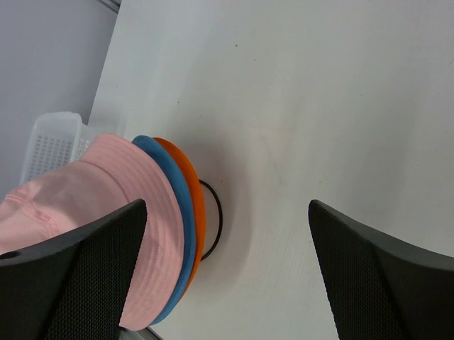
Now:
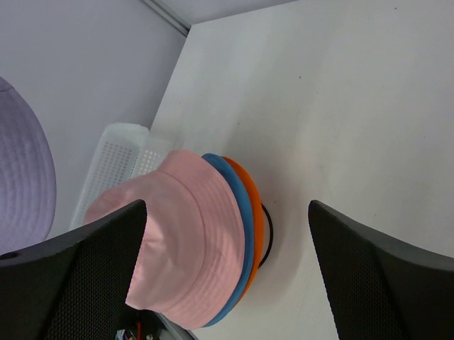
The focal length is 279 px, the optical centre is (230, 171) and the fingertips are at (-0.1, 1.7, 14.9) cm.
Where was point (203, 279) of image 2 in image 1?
[142, 274]
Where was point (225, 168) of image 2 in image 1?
[157, 150]
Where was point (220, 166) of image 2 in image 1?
[151, 149]
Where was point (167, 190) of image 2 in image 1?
[86, 181]
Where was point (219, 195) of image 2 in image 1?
[150, 180]
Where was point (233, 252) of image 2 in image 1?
[171, 241]
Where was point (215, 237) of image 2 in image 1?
[148, 227]
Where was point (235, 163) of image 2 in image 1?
[169, 143]
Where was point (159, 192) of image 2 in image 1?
[77, 183]
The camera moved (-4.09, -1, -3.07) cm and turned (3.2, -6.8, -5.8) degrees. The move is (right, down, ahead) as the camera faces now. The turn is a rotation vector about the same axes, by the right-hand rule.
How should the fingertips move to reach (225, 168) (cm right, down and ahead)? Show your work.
In image 1: (157, 150)
Lens distortion: small
Corrected for the turn = (157, 150) rotated by (-3.2, 6.8, 5.8) degrees = (193, 160)
Disparity in x = 193 - 225 = -32 px
Pixels from centre = 193 - 230 = -37 px
Depth = (focal length * move right - pixels from centre * move ahead) / disparity = (279 * (-4.09) - (-37) * (-3.07)) / (-32) = (-1141.11 - 113.59) / (-32) = -1254.7 / (-32) = 39.2 cm
Right of the camera = (x - centre x) * depth / focal length = (225 - 230) * 39.2 / 279 = -0.7 cm
Down from the camera = (y - centre y) * depth / focal length = (168 - 171) * 39.2 / 279 = -0.4 cm
Offset = (right, down, depth) - fingertips = (-0.7, -0.4, 39.2) - (-0.1, 1.7, 14.9) = (-0.6, -2.1, 24.3) cm
Between the fingers? no
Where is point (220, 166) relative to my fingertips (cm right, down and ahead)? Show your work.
In image 1: (151, 149)
Lens distortion: small
Corrected for the turn = (151, 149) rotated by (-3.2, 6.8, 5.8) degrees = (188, 159)
Disparity in x = 188 - 220 = -32 px
Pixels from centre = 188 - 230 = -42 px
Depth = (focal length * move right - pixels from centre * move ahead) / disparity = (279 * (-4.09) - (-42) * (-3.07)) / (-32) = (-1141.11 - 128.94) / (-32) = -1270.05 / (-32) = 39.7 cm
Right of the camera = (x - centre x) * depth / focal length = (220 - 230) * 39.7 / 279 = -1.4 cm
Down from the camera = (y - centre y) * depth / focal length = (166 - 171) * 39.7 / 279 = -0.7 cm
Offset = (right, down, depth) - fingertips = (-1.4, -0.7, 39.7) - (-0.1, 1.7, 14.9) = (-1.3, -2.4, 24.8) cm
Between the fingers? no
